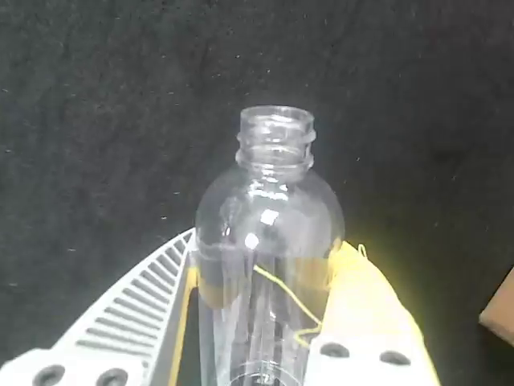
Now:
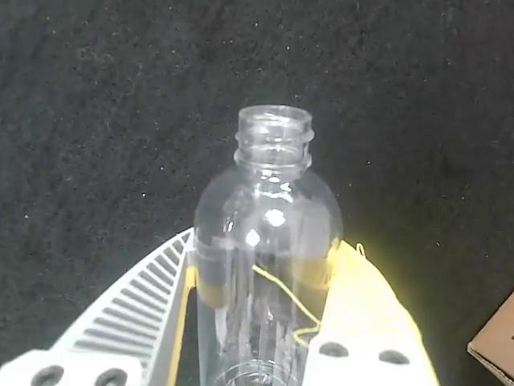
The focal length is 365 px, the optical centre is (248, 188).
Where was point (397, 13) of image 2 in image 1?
[363, 23]
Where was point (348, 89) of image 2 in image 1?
[329, 99]
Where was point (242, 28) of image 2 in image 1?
[226, 62]
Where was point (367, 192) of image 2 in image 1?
[360, 188]
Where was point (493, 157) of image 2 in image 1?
[476, 138]
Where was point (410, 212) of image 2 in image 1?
[404, 200]
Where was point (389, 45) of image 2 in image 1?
[360, 53]
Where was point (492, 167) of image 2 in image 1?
[477, 147]
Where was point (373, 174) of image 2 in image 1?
[364, 170]
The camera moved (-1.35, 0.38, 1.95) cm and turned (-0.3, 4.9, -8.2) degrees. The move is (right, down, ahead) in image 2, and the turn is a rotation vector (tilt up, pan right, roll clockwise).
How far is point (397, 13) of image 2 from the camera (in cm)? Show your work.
In image 1: (363, 23)
Lens distortion: small
With the camera's turn undone = (363, 23) rotated by (0.3, -4.9, 8.2) degrees = (352, 40)
Disparity in x = 352 - 397 = -45 px
Pixels from centre = 352 - 248 = 104 px
Depth = (focal length * move right - pixels from centre * move ahead) / disparity = (365 * (-1.35) - 104 * 1.95) / (-45) = (-492.75 - 202.8) / (-45) = -695.55 / (-45) = 15.5 cm
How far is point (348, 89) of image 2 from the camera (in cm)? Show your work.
In image 1: (329, 99)
Lens distortion: small
With the camera's turn undone = (329, 99) rotated by (0.3, -4.9, 8.2) degrees = (309, 109)
Disparity in x = 309 - 348 = -39 px
Pixels from centre = 309 - 248 = 61 px
Depth = (focal length * move right - pixels from centre * move ahead) / disparity = (365 * (-1.35) - 61 * 1.95) / (-39) = (-492.75 - 118.95) / (-39) = -611.7 / (-39) = 15.7 cm
